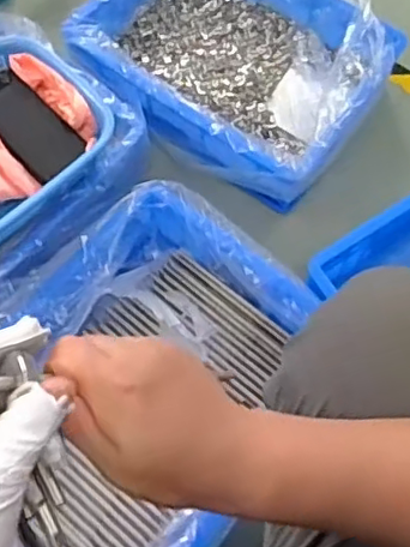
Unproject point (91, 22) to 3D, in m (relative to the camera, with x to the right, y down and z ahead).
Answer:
(-0.161, -0.357, 0.953)

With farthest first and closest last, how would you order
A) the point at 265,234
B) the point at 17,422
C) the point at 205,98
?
the point at 265,234, the point at 205,98, the point at 17,422

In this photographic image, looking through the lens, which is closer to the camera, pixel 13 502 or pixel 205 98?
pixel 13 502

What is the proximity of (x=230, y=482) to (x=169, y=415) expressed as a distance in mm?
45

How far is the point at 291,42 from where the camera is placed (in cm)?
102.2

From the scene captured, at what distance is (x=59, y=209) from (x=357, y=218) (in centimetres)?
53.7

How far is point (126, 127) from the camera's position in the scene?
2.896 feet

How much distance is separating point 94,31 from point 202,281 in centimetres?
38.4

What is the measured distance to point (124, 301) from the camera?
884 millimetres

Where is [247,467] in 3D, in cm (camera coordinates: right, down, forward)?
(2.1, 9.3, 35.8)

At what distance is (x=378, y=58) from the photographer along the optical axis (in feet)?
3.047

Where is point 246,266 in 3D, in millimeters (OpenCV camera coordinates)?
(48, -10, 805)

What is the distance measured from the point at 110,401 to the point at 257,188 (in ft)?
1.957

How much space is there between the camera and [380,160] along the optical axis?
1096 millimetres

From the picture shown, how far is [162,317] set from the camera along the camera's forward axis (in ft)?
2.799

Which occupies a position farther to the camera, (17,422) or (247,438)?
(247,438)

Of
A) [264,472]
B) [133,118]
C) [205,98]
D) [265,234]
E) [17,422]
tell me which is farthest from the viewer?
[265,234]

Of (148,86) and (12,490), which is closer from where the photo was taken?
(12,490)

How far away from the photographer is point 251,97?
991 millimetres

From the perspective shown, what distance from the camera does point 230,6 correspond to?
1.070m

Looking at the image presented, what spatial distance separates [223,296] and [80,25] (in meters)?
0.436

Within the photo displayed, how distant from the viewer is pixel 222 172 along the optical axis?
0.914 meters

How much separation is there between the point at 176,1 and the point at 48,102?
362 mm
